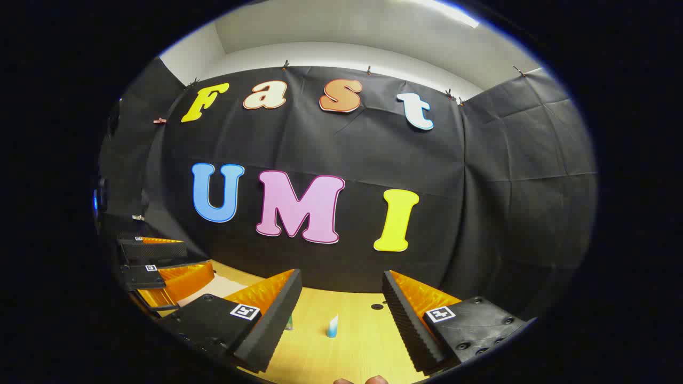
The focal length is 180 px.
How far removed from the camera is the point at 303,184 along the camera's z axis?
2.349 ft

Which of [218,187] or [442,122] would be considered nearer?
[218,187]

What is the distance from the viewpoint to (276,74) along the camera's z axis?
0.847 metres

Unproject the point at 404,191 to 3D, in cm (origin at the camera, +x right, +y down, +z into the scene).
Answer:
(27.1, -2.3, 72.9)

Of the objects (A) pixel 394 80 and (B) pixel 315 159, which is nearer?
(B) pixel 315 159

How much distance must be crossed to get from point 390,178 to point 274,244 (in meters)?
0.622

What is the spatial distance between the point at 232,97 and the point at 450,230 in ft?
5.096

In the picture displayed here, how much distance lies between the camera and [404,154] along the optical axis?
772 millimetres

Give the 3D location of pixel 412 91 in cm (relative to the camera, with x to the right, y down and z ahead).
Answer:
(48.6, -84.1, 92.5)

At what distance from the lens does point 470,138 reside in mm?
824

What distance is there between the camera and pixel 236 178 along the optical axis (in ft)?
2.305

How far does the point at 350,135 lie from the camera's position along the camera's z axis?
78.1 cm

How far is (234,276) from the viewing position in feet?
2.283

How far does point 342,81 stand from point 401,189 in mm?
866

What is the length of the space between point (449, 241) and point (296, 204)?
759 mm

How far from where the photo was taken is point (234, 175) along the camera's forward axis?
0.703 metres

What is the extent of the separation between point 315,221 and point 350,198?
0.186 metres

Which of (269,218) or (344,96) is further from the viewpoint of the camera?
(344,96)

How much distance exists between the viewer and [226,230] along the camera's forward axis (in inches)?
27.25

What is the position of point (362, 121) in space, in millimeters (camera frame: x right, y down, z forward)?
(97, -441, 807)

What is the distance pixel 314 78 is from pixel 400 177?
3.032 ft
